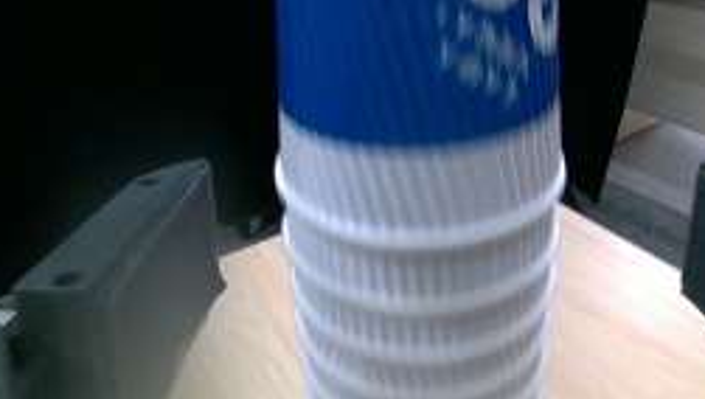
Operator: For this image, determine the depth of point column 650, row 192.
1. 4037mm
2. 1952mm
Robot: 2. 1952mm
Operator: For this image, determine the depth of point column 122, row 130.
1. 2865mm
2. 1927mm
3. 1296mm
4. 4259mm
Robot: 3. 1296mm
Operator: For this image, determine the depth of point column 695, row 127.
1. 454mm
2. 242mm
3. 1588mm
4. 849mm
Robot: 3. 1588mm
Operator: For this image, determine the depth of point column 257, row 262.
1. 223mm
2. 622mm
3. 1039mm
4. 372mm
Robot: 2. 622mm
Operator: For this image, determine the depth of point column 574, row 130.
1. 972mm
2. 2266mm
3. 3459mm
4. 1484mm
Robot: 4. 1484mm
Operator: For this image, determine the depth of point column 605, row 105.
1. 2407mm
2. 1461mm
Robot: 2. 1461mm
